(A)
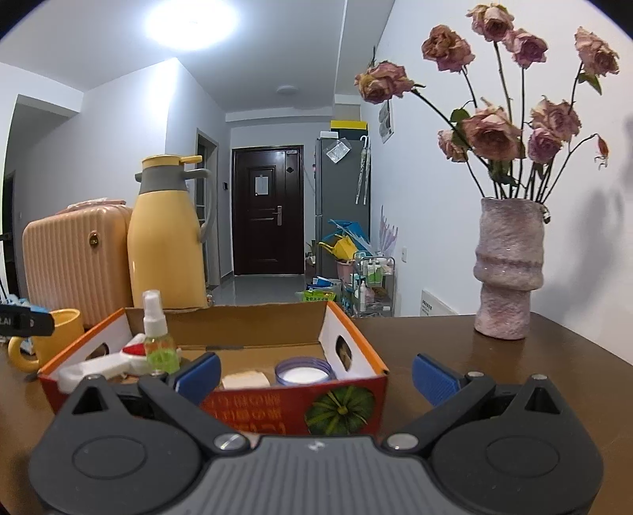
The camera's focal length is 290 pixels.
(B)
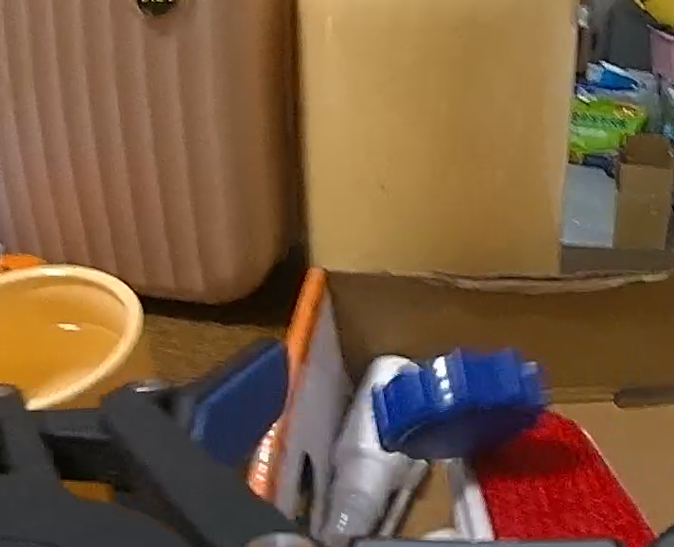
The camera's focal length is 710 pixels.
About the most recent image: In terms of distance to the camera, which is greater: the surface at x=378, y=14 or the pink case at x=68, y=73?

That would be the pink case at x=68, y=73.

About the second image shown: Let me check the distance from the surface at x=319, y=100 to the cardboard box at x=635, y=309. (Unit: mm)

Roughly 171mm in a straight line.

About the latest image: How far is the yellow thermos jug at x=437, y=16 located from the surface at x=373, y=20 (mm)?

27mm

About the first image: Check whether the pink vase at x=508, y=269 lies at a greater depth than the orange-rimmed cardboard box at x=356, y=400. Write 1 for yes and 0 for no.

1

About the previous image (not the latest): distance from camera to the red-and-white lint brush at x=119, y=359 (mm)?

Its depth is about 241mm.

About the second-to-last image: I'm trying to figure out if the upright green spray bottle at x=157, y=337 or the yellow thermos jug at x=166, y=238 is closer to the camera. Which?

It looks like the upright green spray bottle is nearer.

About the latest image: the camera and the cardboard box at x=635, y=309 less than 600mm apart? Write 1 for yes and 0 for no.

1

